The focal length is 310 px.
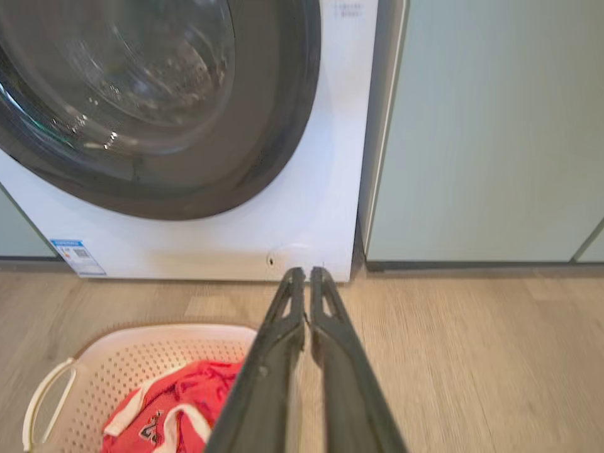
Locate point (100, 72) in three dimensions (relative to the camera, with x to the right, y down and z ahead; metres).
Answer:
(-0.268, -0.206, 0.404)

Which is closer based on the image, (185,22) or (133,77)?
(185,22)

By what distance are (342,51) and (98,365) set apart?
0.54m

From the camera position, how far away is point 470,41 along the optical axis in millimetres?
359

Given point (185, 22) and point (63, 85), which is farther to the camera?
point (63, 85)

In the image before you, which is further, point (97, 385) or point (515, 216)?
point (515, 216)

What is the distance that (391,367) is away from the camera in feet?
1.79

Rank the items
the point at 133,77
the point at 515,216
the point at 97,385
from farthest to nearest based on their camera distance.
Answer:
the point at 515,216, the point at 97,385, the point at 133,77

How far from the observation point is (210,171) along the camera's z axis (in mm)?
441

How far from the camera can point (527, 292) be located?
0.65m

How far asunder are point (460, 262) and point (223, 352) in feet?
1.58

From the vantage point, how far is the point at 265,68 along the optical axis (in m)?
0.34

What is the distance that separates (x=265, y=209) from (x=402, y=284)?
36.0 cm

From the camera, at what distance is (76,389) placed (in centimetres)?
41.6

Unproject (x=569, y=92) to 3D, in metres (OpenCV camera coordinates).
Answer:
(0.354, -0.177, 0.394)

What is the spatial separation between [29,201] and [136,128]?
273mm

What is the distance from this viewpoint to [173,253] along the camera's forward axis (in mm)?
607

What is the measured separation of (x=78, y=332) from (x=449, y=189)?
75.6 cm

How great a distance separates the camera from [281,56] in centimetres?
33.0

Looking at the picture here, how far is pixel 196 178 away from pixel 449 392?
0.53 m

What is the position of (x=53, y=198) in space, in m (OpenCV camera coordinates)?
(-0.429, -0.048, 0.526)

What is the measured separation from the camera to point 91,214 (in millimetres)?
546

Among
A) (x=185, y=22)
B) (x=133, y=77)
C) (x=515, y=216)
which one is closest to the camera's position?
(x=185, y=22)
